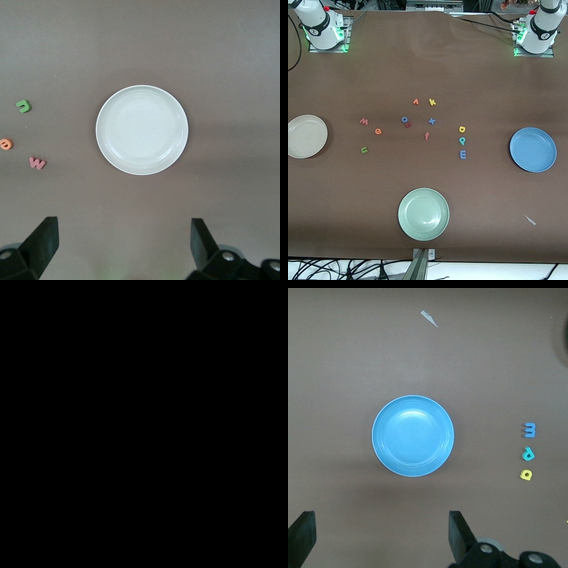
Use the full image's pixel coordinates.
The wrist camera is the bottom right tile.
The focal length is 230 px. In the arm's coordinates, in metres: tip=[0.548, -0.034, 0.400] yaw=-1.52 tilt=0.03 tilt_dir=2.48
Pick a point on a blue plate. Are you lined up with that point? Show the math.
Blue plate: pixel (413, 435)
Going straight down, the gripper lands at: (396, 437)
Error right in the image ≈ 0.040 m
Error up in the image ≈ 0.004 m
Image right, in the arm's axes = (cos(yaw), sin(yaw)) = (cos(-1.52), sin(-1.52)) = (0.051, -0.999)
Image up, in the arm's axes = (-sin(yaw), cos(yaw)) = (0.999, 0.051)
Move = error right * image right + error up * image up = 0.040 * (0.051, -0.999) + 0.004 * (0.999, 0.051) = (0.006, -0.040) m
Target = tip + move = (0.548, -0.034) + (0.006, -0.040) = (0.554, -0.074) m
Length of the move = sqrt(0.006^2 + (-0.040)^2) = 0.040 m
Lined up (within 0.02 m)? 0.040 >= 0.02, so no
